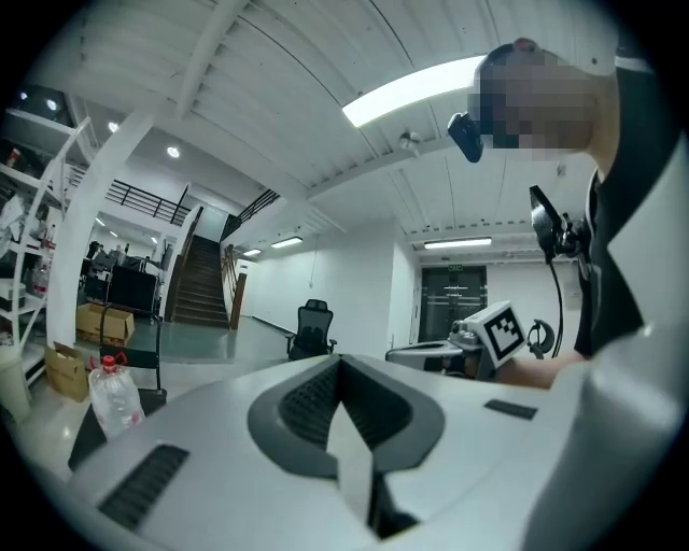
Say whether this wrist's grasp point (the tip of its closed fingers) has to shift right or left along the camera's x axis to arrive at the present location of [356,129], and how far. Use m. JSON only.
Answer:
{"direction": "right", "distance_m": 0.145}

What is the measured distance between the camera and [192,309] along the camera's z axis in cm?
273.0

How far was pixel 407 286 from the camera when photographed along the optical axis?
3.253 meters

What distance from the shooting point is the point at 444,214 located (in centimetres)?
243.7

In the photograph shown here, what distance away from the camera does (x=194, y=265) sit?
3850 millimetres

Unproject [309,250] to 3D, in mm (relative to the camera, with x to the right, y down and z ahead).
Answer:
(-813, -629, 4015)

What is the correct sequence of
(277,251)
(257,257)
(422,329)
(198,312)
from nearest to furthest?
(198,312)
(422,329)
(277,251)
(257,257)

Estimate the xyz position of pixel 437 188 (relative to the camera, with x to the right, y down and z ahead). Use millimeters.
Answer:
(1329, -1203, 1920)

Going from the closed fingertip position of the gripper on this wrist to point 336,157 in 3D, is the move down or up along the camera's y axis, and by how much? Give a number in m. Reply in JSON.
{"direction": "up", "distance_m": 1.490}

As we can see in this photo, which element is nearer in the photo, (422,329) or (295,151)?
(295,151)

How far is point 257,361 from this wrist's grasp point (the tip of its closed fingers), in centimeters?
231.2

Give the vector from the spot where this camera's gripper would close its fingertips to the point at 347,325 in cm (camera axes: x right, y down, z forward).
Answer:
(8.7, 85.9, 275.5)

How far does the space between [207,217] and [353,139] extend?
7.686 metres

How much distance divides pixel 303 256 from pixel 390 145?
10.537ft

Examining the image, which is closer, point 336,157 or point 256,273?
point 336,157

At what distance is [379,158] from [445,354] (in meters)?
2.062

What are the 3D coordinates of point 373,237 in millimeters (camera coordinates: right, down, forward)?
(583, -713, 2980)

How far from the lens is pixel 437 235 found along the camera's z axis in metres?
2.942

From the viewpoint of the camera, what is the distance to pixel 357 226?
325.0 centimetres

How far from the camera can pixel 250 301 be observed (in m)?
5.270

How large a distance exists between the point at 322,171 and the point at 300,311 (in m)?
1.989

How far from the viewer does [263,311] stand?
477.5 centimetres

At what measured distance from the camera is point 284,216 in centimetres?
293.3

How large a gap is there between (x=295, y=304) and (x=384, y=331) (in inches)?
91.90

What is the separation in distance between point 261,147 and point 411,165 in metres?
1.868

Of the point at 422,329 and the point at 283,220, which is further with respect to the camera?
the point at 422,329

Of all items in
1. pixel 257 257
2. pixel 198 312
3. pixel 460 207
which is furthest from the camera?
pixel 257 257
